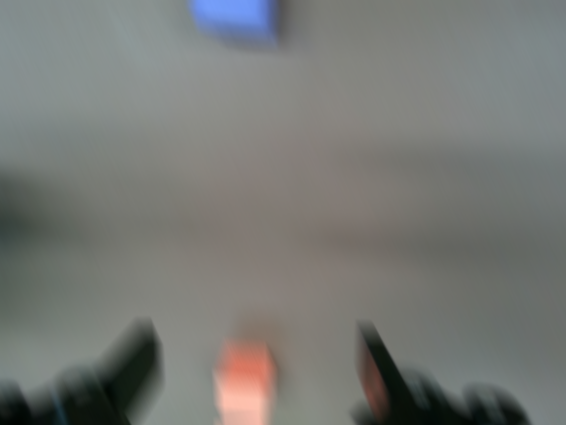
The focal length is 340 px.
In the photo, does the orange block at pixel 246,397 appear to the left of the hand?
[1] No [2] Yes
[2] Yes

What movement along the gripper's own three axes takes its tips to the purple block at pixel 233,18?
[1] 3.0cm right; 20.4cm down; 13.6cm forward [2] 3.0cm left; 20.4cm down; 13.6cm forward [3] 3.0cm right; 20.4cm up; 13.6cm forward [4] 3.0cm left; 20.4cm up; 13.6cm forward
[4] 3.0cm left; 20.4cm up; 13.6cm forward

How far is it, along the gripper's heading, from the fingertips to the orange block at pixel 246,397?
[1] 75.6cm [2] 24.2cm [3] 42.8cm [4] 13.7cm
[2] 24.2cm

